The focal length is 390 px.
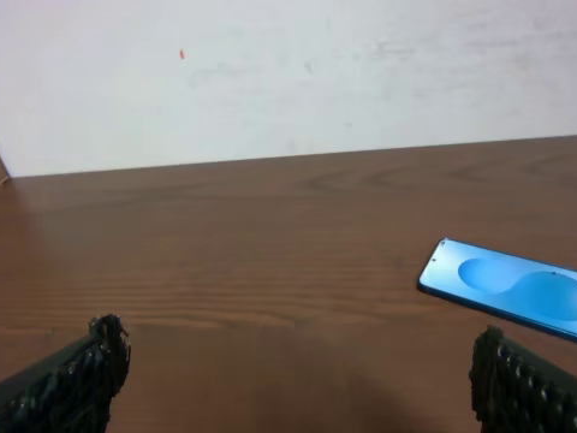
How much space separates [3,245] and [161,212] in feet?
0.633

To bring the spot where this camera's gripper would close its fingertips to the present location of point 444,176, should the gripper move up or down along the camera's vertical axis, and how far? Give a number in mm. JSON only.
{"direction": "up", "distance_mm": 86}

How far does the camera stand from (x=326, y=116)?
1.901 ft

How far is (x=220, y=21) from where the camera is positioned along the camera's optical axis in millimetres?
524

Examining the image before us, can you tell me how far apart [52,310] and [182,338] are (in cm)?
14.3

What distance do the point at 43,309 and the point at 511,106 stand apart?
633 mm

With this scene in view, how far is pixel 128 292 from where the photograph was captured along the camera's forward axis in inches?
14.90

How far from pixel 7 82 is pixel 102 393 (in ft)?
2.179

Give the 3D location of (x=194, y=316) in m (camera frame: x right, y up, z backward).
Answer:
(-0.082, -0.087, -0.341)

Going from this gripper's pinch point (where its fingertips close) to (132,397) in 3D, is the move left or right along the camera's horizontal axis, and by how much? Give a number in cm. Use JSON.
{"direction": "left", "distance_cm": 11.2}

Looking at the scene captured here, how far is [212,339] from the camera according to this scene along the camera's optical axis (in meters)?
0.317

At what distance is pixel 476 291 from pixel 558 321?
0.059 meters

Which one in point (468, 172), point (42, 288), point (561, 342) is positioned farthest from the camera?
point (468, 172)

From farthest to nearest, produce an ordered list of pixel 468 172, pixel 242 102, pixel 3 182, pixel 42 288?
pixel 3 182 > pixel 242 102 > pixel 468 172 > pixel 42 288

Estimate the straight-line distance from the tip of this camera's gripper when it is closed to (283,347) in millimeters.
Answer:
218

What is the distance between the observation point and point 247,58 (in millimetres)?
546

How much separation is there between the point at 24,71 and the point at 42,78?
26mm

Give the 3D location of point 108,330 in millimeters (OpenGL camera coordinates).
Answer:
(-44, -28, -97)

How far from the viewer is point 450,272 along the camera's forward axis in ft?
1.107

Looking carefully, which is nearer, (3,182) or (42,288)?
(42,288)

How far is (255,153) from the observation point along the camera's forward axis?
2.026ft

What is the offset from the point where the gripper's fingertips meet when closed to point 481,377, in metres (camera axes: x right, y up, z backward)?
(0.044, -0.004, 0.005)

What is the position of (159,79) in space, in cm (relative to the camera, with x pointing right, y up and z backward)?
(-18.7, 19.8, -56.9)

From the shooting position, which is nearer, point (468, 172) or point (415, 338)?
point (415, 338)

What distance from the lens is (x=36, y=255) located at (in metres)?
0.455

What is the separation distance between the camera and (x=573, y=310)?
0.287 metres

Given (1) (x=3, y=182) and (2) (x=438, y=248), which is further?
(1) (x=3, y=182)
